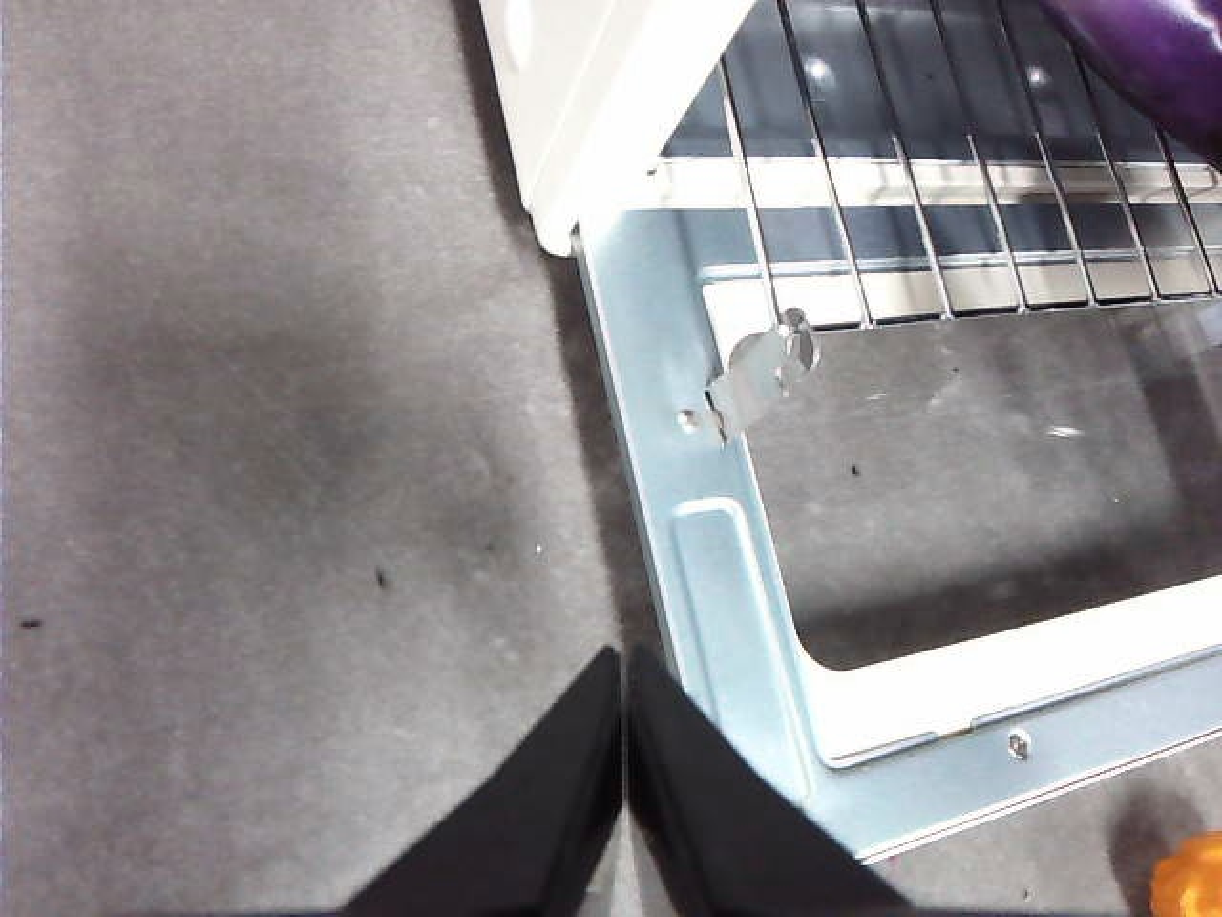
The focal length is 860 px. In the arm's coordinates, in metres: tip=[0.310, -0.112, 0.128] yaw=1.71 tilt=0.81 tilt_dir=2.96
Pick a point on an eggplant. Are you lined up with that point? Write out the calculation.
Eggplant: pixel (1165, 58)
Spot straight below the gripper: (498, 736)
Error right in the picture ~ 0.170 m
Error up in the picture ~ 0.187 m
Picture right, in the arm's axes = (cos(yaw), sin(yaw)) = (cos(1.71), sin(1.71)) = (-0.139, 0.990)
Picture up, in the arm's axes = (-sin(yaw), cos(yaw)) = (-0.990, -0.139)
Move = error right * picture right + error up * picture up = 0.170 * (-0.139, 0.990) + 0.187 * (-0.990, -0.139) = (-0.209, 0.142) m
Target = tip + move = (0.310, -0.112) + (-0.209, 0.142) = (0.101, 0.030) m
Length of the move = sqrt((-0.209)**2 + 0.142**2) = 0.253 m
Lined up (within 0.02 m)? 0.253 >= 0.02, so no
